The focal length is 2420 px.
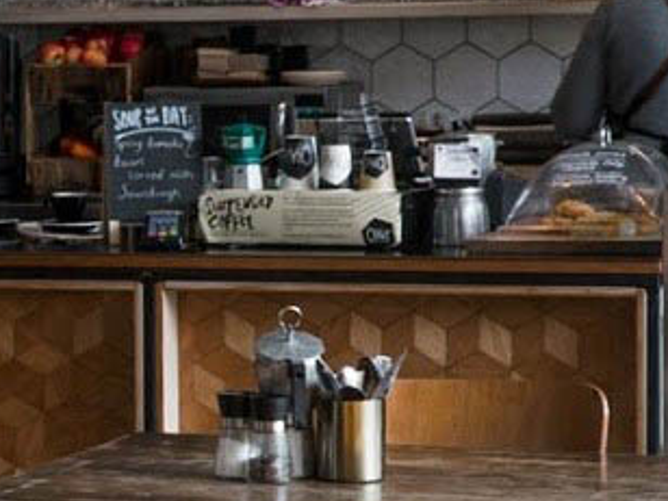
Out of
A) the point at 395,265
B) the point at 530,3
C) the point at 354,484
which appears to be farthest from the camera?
the point at 530,3

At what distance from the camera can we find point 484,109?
7.82m

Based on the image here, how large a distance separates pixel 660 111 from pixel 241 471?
10.2 ft

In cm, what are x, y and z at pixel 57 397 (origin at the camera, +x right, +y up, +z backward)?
(-60, -32, -522)

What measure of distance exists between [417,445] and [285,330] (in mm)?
461

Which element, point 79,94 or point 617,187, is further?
point 79,94

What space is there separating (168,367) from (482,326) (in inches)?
26.2

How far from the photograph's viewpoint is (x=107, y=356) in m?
5.18

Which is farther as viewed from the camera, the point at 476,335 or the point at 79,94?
the point at 79,94

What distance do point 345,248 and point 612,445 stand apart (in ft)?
2.33

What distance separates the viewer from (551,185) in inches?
197

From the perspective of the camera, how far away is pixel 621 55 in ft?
20.6

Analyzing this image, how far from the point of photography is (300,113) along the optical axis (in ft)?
18.1

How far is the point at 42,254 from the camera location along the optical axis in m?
5.08

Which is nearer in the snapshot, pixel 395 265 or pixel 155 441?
pixel 155 441

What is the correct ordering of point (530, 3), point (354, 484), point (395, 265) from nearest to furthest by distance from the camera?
point (354, 484) → point (395, 265) → point (530, 3)

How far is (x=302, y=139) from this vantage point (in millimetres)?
5154

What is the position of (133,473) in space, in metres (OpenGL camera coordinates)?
(-0.29, -0.32, -3.44)

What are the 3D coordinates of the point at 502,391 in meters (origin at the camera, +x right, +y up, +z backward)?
(0.27, -0.23, -3.95)

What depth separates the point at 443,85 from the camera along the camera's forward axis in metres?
7.85

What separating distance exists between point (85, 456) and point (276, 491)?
43 centimetres

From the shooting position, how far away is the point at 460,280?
4.88m

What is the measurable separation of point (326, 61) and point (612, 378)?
10.4ft
